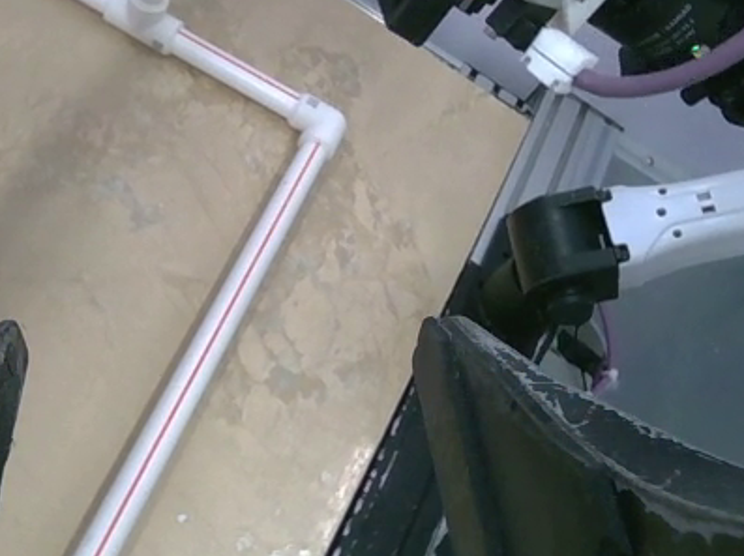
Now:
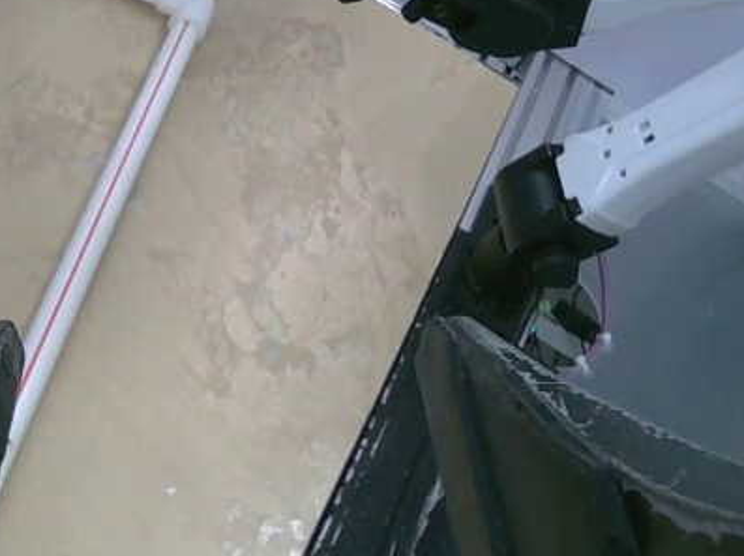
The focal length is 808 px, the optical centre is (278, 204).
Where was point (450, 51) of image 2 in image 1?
[464, 83]
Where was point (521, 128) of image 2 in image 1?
[533, 161]
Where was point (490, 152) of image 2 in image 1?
[501, 185]
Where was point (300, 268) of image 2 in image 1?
[313, 297]
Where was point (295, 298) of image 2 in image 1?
[307, 327]
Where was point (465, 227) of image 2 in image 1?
[476, 259]
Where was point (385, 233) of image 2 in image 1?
[397, 263]
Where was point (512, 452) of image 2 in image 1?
on the gripper
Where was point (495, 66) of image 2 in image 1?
[507, 99]
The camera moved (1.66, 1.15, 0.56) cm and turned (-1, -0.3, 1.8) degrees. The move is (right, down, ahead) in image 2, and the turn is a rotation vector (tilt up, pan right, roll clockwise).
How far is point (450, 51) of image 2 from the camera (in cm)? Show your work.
Match in image 1: (464, 83)
Lens distortion: small
Corrected for the turn = (464, 83) rotated by (1, 0.3, -1.8) degrees = (465, 63)
Parallax in x = 465 - 450 = 15 px
Pixels from centre = 465 - 278 = 187 px
Depth = (focal length · move right - pixels from centre · move ahead) / parallax = (808 · 1.66 - 187 · 0.56) / 15 = (1341.28 - 104.72) / 15 = 1236.56 / 15 = 82.4 cm
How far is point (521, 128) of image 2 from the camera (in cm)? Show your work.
Match in image 1: (533, 161)
Lens distortion: small
Corrected for the turn = (533, 161) rotated by (1, 0.3, -1.8) degrees = (536, 139)
Parallax in x = 536 - 521 = 15 px
Pixels from centre = 536 - 278 = 258 px
Depth = (focal length · move right - pixels from centre · move ahead) / parallax = (808 · 1.66 - 258 · 0.56) / 15 = (1341.28 - 144.48) / 15 = 1196.8 / 15 = 79.8 cm
